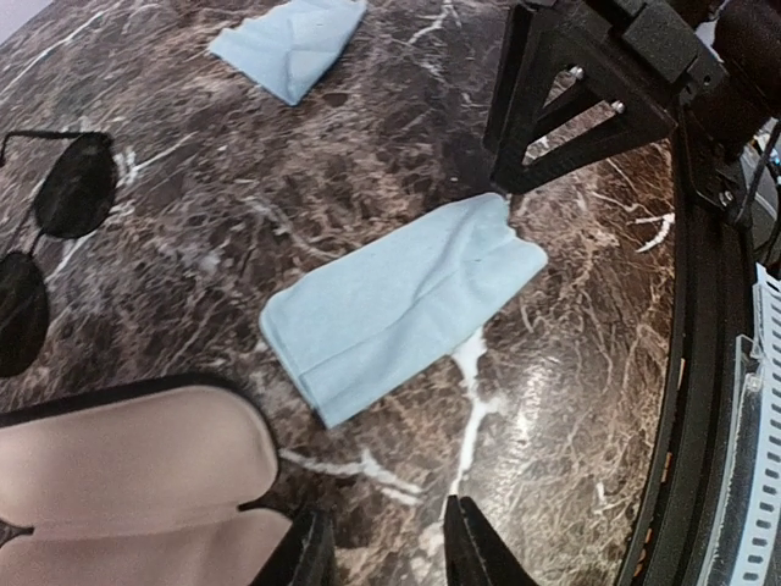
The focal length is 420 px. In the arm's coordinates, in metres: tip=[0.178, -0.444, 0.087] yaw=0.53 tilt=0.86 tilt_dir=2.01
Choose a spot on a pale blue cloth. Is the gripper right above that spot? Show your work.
Pale blue cloth: pixel (370, 318)
Spot straight below the gripper: (372, 501)
Offset right in the picture ~ -0.001 m
Offset up in the picture ~ 0.082 m
Picture right, in the arm's axes = (cos(yaw), sin(yaw)) = (cos(0.53), sin(0.53)) = (0.863, 0.506)
Picture up, in the arm's axes = (-sin(yaw), cos(yaw)) = (-0.506, 0.863)
Move = offset right * picture right + offset up * picture up = -0.001 * (0.863, 0.506) + 0.082 * (-0.506, 0.863) = (-0.042, 0.070) m
Goal = tip + move = (0.178, -0.444) + (-0.042, 0.070) = (0.136, -0.374) m
Length of the move = sqrt((-0.042)**2 + 0.070**2) = 0.082 m
Lined up (within 0.02 m)? 0.082 >= 0.02, so no
